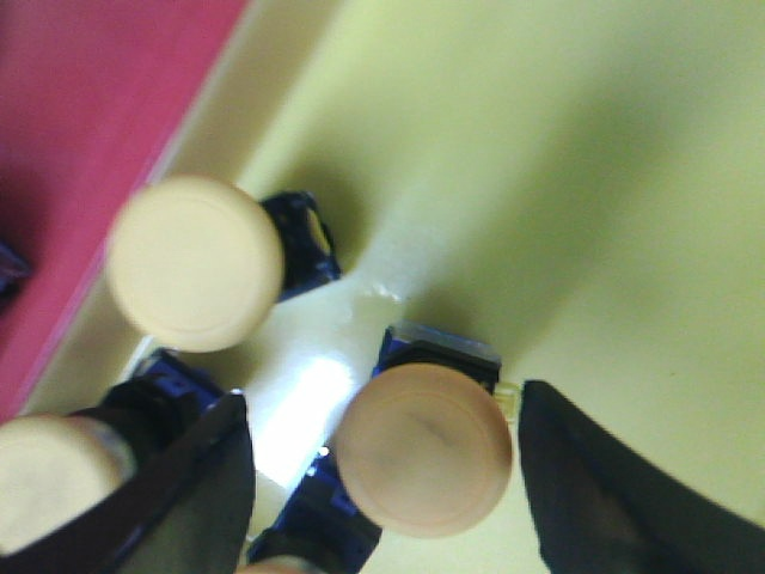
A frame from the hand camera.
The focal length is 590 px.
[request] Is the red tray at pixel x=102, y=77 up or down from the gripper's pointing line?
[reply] up
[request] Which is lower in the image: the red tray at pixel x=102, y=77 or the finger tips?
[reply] the finger tips
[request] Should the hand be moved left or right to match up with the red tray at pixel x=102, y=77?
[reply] left
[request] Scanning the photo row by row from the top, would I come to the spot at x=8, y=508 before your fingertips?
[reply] no
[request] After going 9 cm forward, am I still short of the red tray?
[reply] yes
